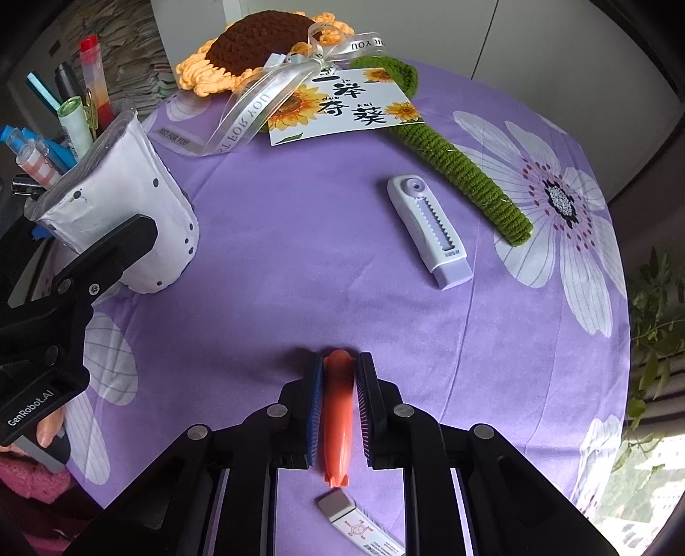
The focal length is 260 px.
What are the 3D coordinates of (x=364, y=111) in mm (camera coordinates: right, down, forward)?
(17, -129, 156)

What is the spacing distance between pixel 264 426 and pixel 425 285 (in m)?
0.111

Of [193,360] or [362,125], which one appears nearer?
[193,360]

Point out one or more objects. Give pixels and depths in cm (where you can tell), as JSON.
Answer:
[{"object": "purple flowered tablecloth", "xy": [300, 257], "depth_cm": 14.6}, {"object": "crocheted sunflower", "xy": [257, 47]}, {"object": "printed sleeve", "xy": [360, 520]}, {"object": "sunflower card", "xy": [343, 105], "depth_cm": 15.7}, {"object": "pink sleeve", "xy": [30, 479]}]

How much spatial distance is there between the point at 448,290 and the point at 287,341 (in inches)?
3.65

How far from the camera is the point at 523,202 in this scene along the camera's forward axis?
0.172m

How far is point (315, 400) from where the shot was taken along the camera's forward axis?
85mm

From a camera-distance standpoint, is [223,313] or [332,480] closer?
[332,480]

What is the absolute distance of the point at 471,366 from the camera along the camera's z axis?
0.418 feet

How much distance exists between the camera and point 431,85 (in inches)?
8.95

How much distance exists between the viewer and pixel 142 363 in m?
0.121

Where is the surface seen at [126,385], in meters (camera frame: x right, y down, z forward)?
(-0.131, 0.057, 0.115)

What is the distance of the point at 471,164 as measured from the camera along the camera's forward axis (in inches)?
5.87

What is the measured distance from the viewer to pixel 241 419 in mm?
115

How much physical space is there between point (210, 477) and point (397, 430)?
5.8cm

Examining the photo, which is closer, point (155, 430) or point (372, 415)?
point (372, 415)

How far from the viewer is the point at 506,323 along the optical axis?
0.136 m
